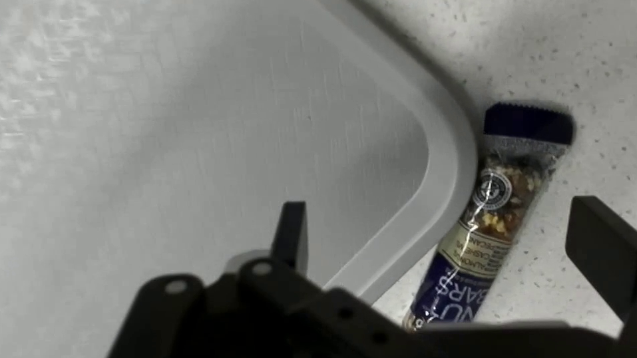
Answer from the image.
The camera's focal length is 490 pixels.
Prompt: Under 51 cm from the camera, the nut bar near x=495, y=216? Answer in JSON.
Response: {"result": true}

